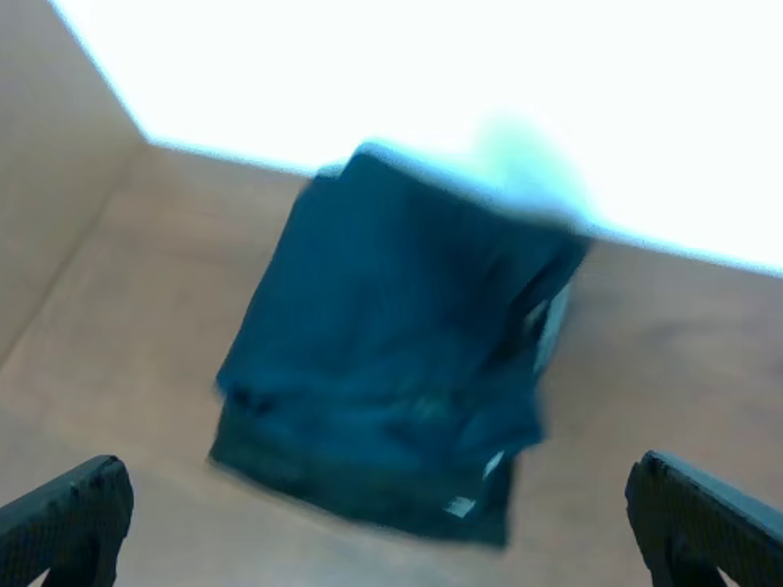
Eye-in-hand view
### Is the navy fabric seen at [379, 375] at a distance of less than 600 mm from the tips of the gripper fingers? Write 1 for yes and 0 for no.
1

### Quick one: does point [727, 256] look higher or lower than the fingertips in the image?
higher

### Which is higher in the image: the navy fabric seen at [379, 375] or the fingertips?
the navy fabric seen at [379, 375]

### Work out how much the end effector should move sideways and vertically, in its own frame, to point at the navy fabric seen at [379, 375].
left 2 mm; down 161 mm

